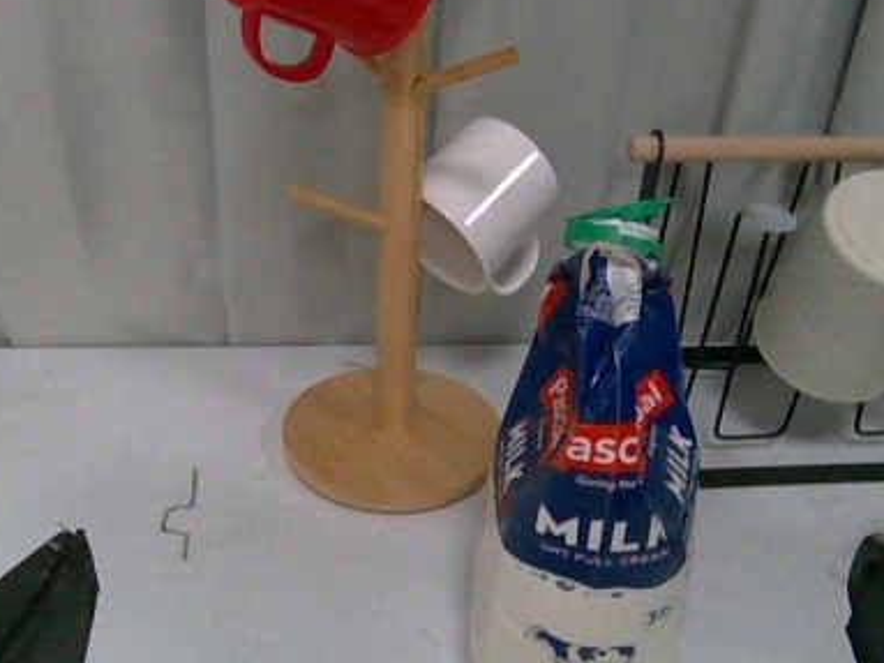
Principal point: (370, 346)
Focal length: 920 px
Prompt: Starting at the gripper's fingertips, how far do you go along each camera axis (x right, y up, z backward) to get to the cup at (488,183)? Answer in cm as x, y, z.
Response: (5.0, 10.4, -36.8)

